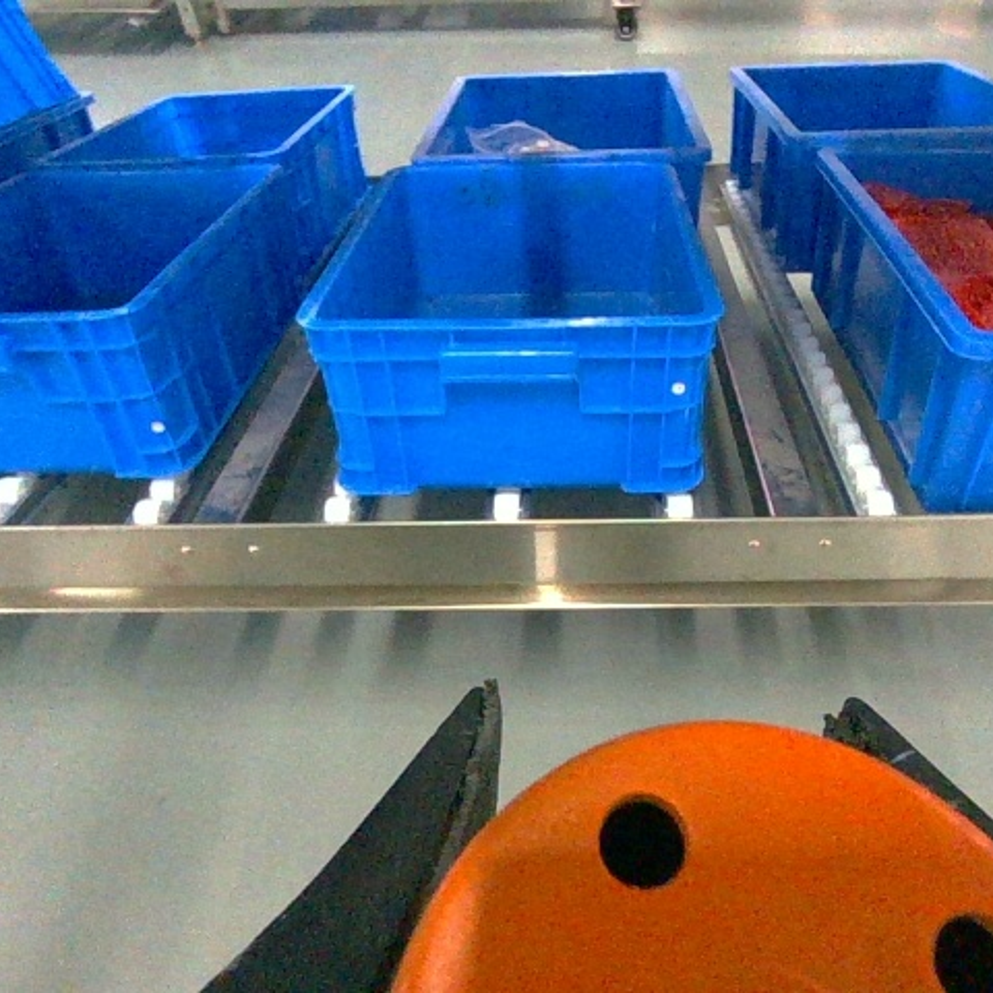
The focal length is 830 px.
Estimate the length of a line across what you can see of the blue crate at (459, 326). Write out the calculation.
Real span ≈ 30.5 cm
Opposite edges: (305, 328), (714, 325)
Span in the image = √((714 - 305)² + (328 - 325)²) = 409 px
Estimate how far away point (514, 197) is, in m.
0.966
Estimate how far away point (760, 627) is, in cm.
102.8
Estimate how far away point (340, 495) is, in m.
0.746
